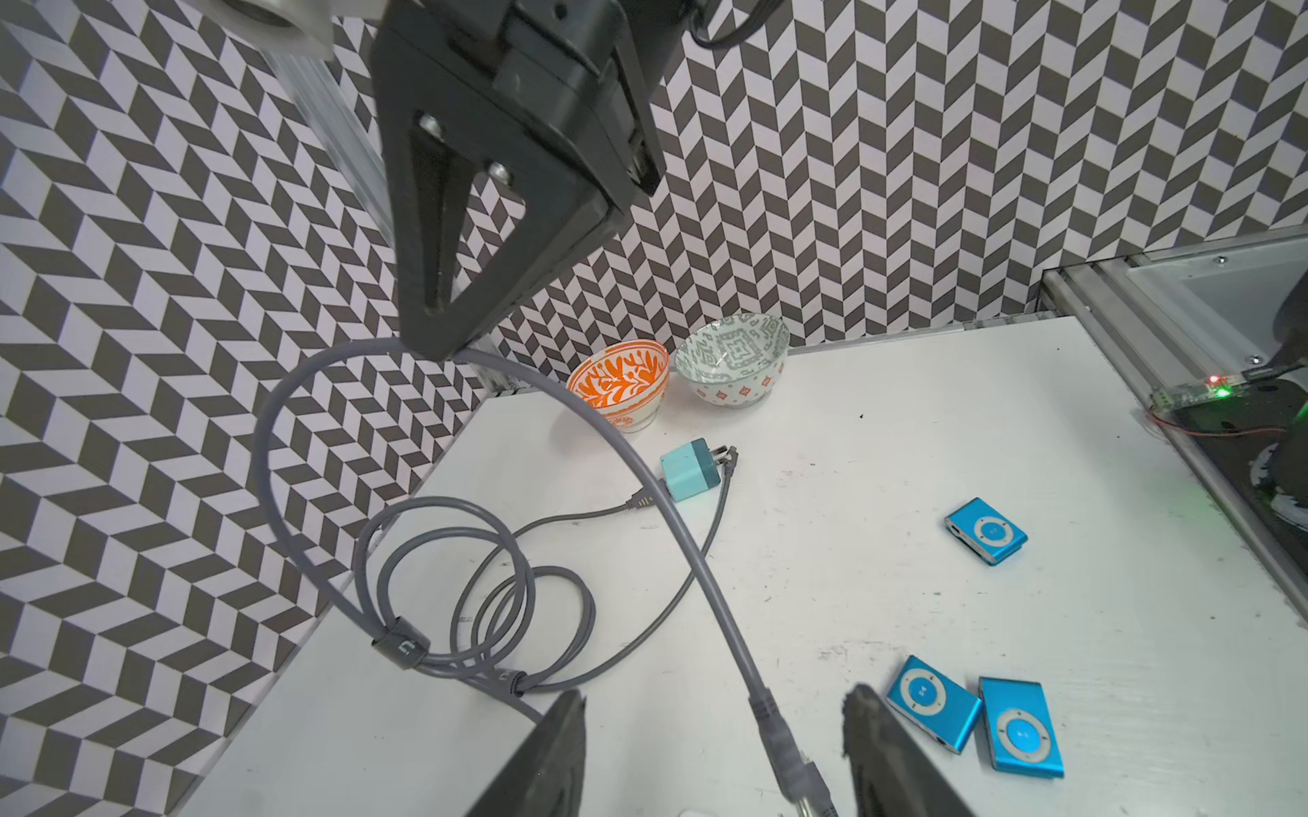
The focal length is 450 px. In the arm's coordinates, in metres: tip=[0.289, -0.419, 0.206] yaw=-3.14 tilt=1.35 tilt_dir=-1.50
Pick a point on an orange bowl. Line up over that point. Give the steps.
Orange bowl: at (620, 381)
Going straight down, the gripper lands: below the image
Offset right in the image ≈ -0.135 m
Offset up in the image ≈ 0.396 m
Image right, in the arm's axes = (cos(yaw), sin(yaw)) = (cos(-3.14), sin(-3.14)) = (-1.000, -0.002)
Image up, in the arm's axes = (-sin(yaw), cos(yaw)) = (0.002, -1.000)
Move = offset right × image right + offset up × image up = -0.135 × (-1.000, -0.002) + 0.396 × (0.002, -1.000) = (0.136, -0.396) m
Goal = tip + move = (0.289, -0.419) + (0.136, -0.396) = (0.425, -0.815) m
Length of the move = √(0.136² + (-0.396)²) = 0.419 m
Lined up already (within 0.02 m)? 0.419 ≥ 0.02, so no
